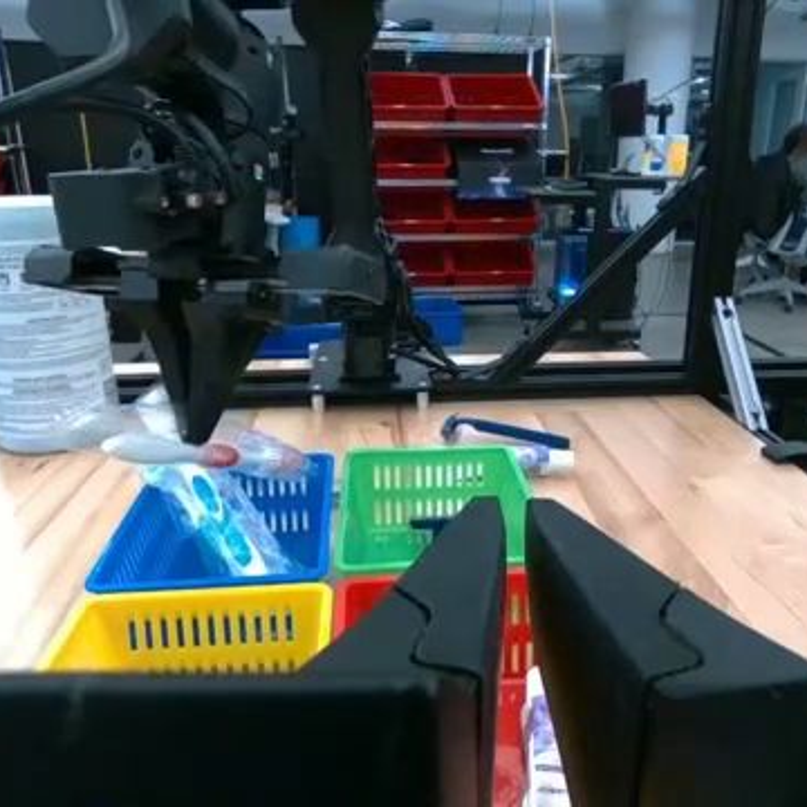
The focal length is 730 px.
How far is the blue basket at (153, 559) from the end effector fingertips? 33.3 centimeters
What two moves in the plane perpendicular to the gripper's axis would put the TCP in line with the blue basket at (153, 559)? 17.1 centimeters to the left / 15.2 centimeters down
